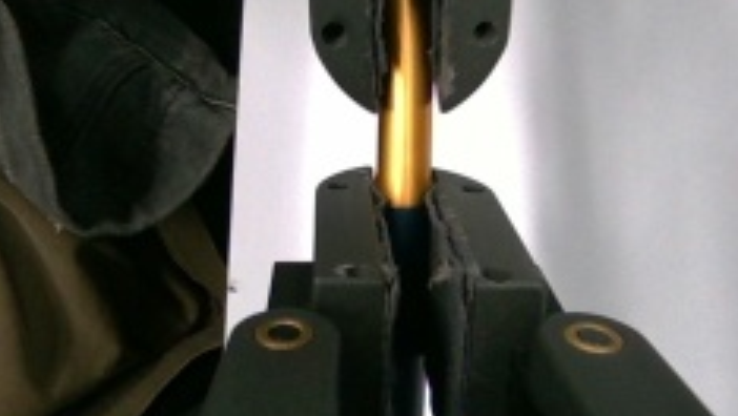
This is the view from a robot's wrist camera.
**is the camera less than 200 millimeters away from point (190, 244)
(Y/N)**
N

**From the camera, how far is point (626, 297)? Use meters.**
Approximately 0.195 meters

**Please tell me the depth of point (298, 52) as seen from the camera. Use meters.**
Approximately 0.226 meters

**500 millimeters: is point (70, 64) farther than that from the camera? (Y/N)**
N

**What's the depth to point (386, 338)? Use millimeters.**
Approximately 78 millimeters

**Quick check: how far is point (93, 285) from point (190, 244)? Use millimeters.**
Approximately 50 millimeters

